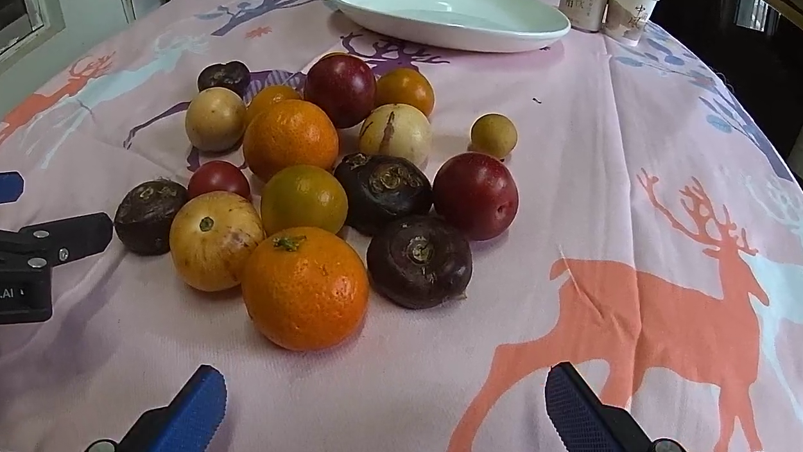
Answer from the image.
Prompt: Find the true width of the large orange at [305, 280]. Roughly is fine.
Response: About 4 centimetres.

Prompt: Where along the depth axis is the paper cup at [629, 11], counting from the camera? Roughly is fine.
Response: About 37 centimetres.

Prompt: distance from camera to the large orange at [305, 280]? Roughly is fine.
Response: About 12 centimetres.

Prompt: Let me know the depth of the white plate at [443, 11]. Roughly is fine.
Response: About 40 centimetres.

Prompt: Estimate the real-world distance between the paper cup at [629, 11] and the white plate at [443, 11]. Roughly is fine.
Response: About 25 centimetres.

